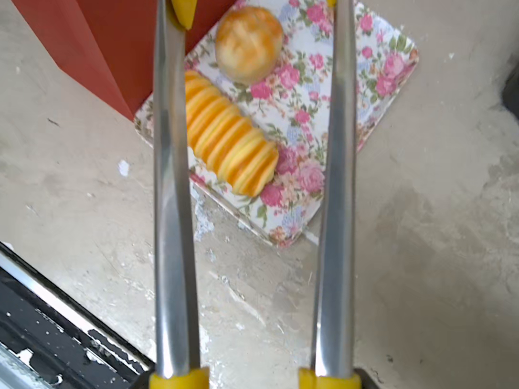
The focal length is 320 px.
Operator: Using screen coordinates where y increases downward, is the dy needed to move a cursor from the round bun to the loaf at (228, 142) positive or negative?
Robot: positive
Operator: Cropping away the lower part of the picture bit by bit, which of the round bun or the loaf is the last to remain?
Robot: the round bun
